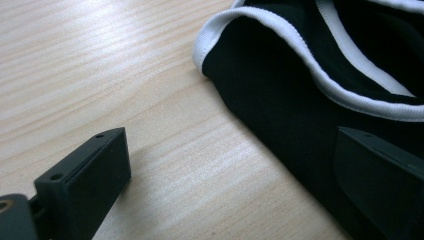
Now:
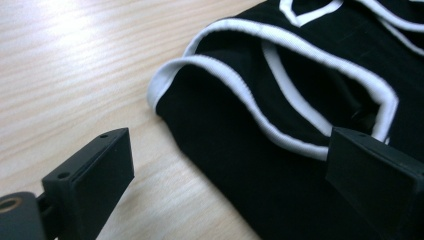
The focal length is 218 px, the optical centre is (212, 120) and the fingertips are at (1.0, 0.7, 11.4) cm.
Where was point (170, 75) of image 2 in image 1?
[218, 30]
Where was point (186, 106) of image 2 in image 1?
[235, 65]
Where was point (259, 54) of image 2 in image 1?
[313, 10]
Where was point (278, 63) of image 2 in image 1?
[335, 18]
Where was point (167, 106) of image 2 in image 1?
[214, 64]
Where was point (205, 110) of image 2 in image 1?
[256, 69]
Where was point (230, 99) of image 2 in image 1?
[283, 55]
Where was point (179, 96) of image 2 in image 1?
[227, 53]
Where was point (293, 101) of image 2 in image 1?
[353, 59]
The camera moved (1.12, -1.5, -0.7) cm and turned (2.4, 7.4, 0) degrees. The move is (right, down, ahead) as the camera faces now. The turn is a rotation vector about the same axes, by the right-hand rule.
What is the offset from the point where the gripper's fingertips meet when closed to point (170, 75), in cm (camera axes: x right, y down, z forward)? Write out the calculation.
In image 1: (218, 30)
Lens distortion: small
Corrected for the turn = (218, 30) rotated by (-2.4, -7.4, 0) degrees = (190, 40)
Disparity in y = 40 − 75 = -35 px
Pixels from centre = 40 − 120 = -80 px
Depth = (focal length × move down − pixels from centre × move ahead) / disparity = (218 × (-1.5) − (-80) × (-0.7)) / (-35) = (-327 − 56) / (-35) = -383 / (-35) = 10.9 cm
Right of the camera = (x − centre x) × depth / focal length = (170 − 212) × 10.9 / 218 = -2.1 cm
Down from the camera = (y − centre y) × depth / focal length = (75 − 120) × 10.9 / 218 = -2.2 cm
Offset = (right, down, depth) − fingertips = (-2.1, -2.2, 10.9) − (1.0, 0.7, 11.4) = (-3.1, -2.9, -0.5) cm
If I closed now, would that point be between the fingertips? no
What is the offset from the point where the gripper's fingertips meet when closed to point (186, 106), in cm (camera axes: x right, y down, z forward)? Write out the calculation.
In image 1: (235, 65)
Lens distortion: small
Corrected for the turn = (235, 65) rotated by (-2.4, -7.4, 0) degrees = (207, 75)
Disparity in y = 75 − 106 = -31 px
Pixels from centre = 75 − 120 = -45 px
Depth = (focal length × move down − pixels from centre × move ahead) / disparity = (218 × (-1.5) − (-45) × (-0.7)) / (-31) = (-327 − 31.5) / (-31) = -358.5 / (-31) = 11.6 cm
Right of the camera = (x − centre x) × depth / focal length = (186 − 212) × 11.6 / 218 = -1.4 cm
Down from the camera = (y − centre y) × depth / focal length = (106 − 120) × 11.6 / 218 = -0.7 cm
Offset = (right, down, depth) − fingertips = (-1.4, -0.7, 11.6) − (1.0, 0.7, 11.4) = (-2.4, -1.4, 0.2) cm
If I closed now, would that point be between the fingertips? maybe
